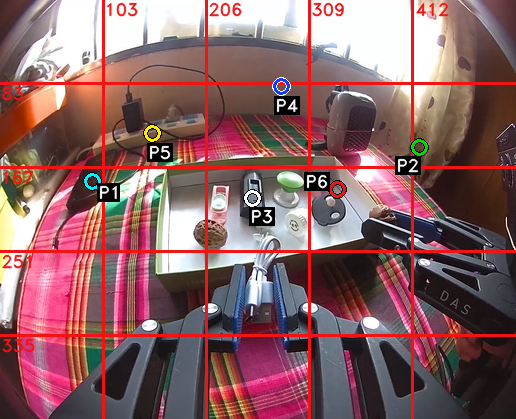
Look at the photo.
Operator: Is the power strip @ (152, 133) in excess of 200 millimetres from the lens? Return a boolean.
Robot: True
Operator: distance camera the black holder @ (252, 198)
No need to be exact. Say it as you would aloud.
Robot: Two hundred fifteen millimetres.
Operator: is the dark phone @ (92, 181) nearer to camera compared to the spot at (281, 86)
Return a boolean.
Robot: True
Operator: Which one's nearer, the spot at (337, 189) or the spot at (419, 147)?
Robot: The spot at (337, 189).
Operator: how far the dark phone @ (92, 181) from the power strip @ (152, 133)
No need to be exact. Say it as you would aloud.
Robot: One hundred fifty-six millimetres.
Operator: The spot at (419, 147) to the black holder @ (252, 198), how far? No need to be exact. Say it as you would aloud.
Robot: Seven hundred seventy-six millimetres.
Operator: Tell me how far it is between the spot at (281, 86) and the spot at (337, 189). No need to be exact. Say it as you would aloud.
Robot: Three hundred sixty millimetres.
